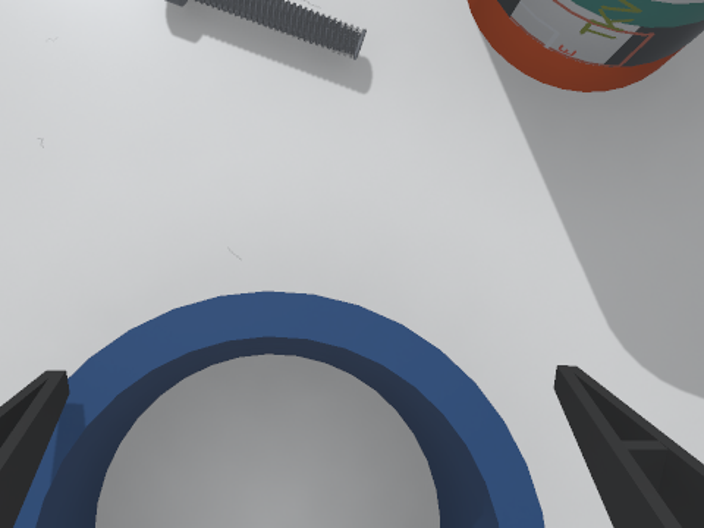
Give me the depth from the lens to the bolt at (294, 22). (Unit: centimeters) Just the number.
18.1

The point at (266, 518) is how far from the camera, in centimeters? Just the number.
17.0

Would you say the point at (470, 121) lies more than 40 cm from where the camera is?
no

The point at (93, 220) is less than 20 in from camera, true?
yes

